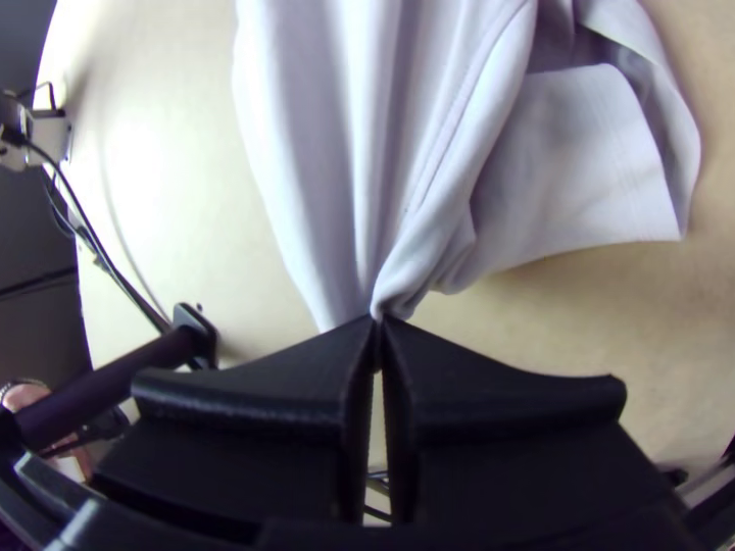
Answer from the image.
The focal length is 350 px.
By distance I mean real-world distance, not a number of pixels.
**Question:** What's the distance between the spot at <593, 54> and the spot at <414, 162>? No need to be exact. Tell me briefly.
**Answer:** Roughly 88 millimeters in a straight line.

**Question:** How much distance separates the camera from the spot at <414, 162>? No need to be exact. Tell me briefly.
**Answer:** The spot at <414, 162> sits about 108 millimeters away.

**Question:** What's the camera depth reading for the spot at <593, 54>? No need to be exact. Tell me briefly.
**Answer:** I'd estimate 95 millimeters.

**Question:** Please compare the spot at <255, 153> and the spot at <103, 105> and say which is nearer to the camera. Tell me briefly.
**Answer:** The spot at <255, 153> is in front.

**Question:** Straight-line distance, the spot at <167, 56> to the spot at <134, 193>? No need to be exact. Tell me briefly.
**Answer:** That's roughly 115 millimeters.

**Question:** In this picture, how far from the camera is the spot at <276, 338>? No need to be exact. Tell me briefly.
**Answer:** Roughly 213 millimeters.

